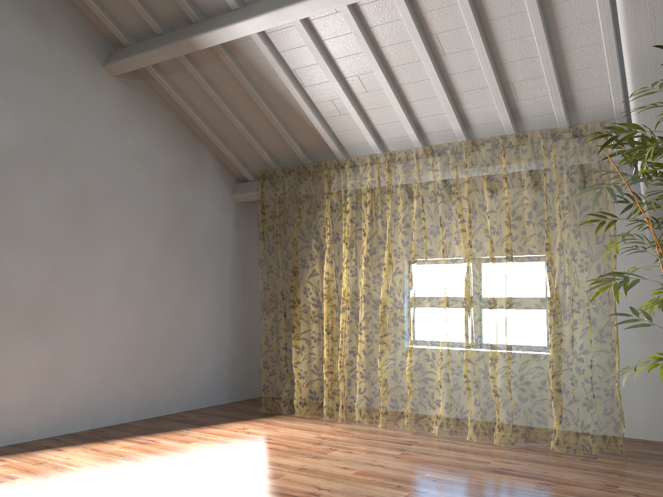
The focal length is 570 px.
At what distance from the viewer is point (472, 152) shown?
42.7ft

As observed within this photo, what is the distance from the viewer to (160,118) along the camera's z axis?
19.1 ft

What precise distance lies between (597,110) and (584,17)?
36.0 inches

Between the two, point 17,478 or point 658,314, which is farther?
point 658,314

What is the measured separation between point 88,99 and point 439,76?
3.08 meters

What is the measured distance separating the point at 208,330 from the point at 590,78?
14.4 ft

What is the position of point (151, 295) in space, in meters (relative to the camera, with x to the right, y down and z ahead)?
(-1.76, 0.46, 5.62)

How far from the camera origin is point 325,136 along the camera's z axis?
563cm

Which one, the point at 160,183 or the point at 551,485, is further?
the point at 160,183

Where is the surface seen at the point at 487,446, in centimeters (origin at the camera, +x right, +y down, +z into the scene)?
(125, 158, 457)

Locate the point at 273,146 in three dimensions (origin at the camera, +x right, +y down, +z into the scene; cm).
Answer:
(-61, -108, 608)

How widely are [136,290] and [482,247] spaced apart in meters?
9.12

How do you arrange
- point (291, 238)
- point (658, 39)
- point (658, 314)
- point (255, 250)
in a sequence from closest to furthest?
point (658, 39)
point (658, 314)
point (255, 250)
point (291, 238)

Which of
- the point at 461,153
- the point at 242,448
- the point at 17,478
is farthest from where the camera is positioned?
the point at 461,153

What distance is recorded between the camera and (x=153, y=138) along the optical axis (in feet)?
18.8

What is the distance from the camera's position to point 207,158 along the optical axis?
20.9 feet

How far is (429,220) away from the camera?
1393 cm

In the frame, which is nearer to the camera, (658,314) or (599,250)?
(658,314)

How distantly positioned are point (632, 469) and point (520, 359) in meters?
8.14

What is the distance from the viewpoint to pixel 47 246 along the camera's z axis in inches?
186

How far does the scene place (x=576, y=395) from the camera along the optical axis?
10.7 meters

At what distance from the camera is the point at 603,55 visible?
417 centimetres

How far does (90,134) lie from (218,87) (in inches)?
49.0
